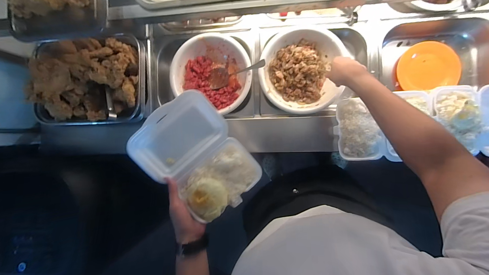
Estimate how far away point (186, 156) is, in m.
0.39
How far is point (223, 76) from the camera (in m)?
0.64
